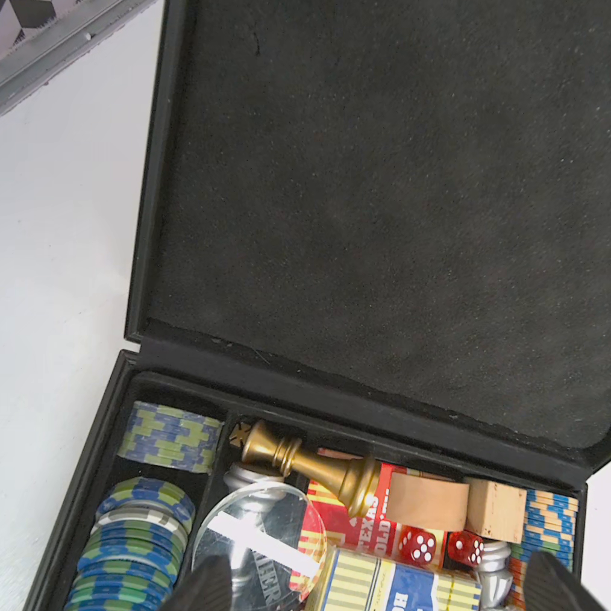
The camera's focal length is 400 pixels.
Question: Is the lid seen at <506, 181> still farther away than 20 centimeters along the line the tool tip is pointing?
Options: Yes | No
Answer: No

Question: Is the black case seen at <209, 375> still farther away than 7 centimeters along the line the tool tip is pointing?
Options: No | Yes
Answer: Yes

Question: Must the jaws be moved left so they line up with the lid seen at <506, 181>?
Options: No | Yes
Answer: No

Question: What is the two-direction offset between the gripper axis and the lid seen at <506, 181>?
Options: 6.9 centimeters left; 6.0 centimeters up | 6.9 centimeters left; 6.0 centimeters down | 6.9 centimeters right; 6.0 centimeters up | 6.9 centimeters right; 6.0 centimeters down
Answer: 6.9 centimeters right; 6.0 centimeters up

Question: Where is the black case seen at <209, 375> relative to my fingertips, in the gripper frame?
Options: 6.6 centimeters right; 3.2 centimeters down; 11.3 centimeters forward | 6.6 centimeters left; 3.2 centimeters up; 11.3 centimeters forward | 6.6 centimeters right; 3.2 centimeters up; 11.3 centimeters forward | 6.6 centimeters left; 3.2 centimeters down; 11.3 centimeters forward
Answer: 6.6 centimeters left; 3.2 centimeters down; 11.3 centimeters forward

